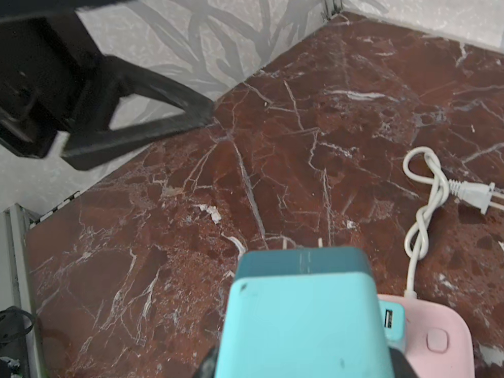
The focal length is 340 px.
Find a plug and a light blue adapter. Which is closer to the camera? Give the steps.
Plug: pixel (476, 193), depth ≈ 35.6 cm
Light blue adapter: pixel (304, 373), depth ≈ 7.4 cm
Compare the depths: 7.4 < 35.6
Closer to the camera: light blue adapter
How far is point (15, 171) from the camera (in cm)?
56.9
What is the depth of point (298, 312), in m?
0.09
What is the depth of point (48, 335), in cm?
40.4
